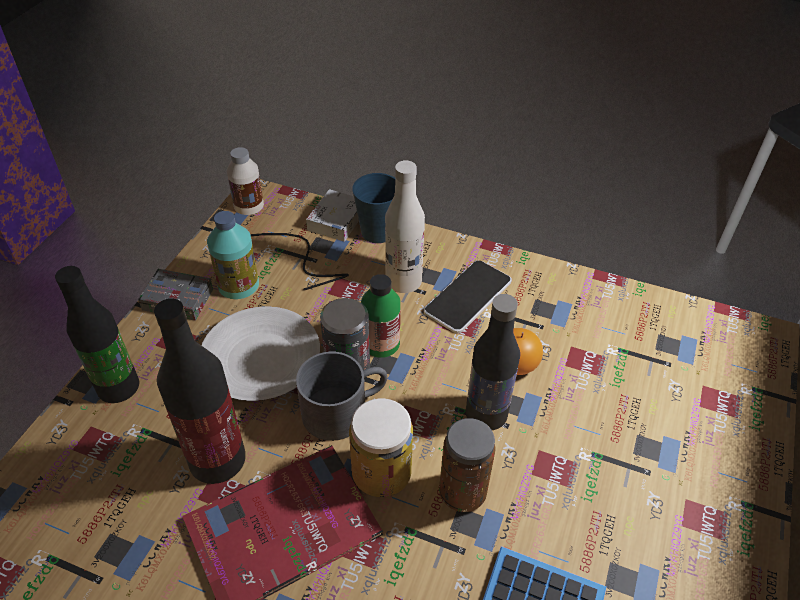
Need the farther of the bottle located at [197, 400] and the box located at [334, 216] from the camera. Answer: box
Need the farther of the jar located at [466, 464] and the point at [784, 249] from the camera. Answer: point at [784, 249]
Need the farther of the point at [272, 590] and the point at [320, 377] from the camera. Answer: point at [320, 377]
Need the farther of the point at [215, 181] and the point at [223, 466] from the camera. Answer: point at [215, 181]
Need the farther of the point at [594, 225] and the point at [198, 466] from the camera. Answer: point at [594, 225]
